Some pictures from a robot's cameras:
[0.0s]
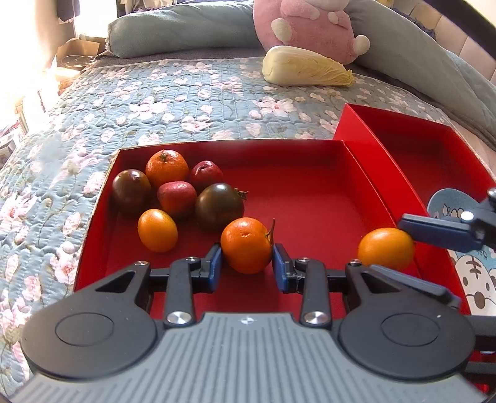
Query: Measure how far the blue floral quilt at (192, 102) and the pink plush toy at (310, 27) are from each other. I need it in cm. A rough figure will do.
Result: 38 cm
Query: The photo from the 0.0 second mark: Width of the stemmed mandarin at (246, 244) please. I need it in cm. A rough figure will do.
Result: 3 cm
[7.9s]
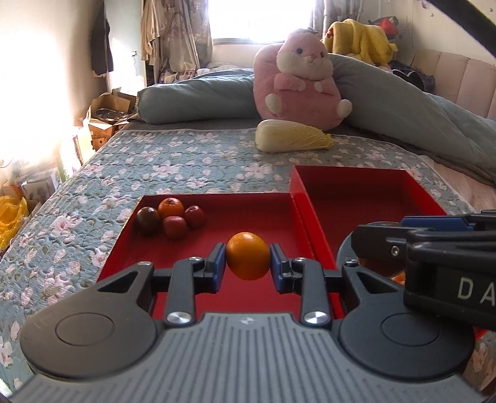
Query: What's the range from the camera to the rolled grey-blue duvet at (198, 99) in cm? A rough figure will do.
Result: 75 cm
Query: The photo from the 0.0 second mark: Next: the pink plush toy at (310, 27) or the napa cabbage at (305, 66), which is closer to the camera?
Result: the napa cabbage
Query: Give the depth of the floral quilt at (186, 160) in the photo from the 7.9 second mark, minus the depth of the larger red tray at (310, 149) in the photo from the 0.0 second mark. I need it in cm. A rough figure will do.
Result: 28 cm
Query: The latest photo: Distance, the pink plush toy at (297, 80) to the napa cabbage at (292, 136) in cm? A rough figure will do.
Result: 23 cm
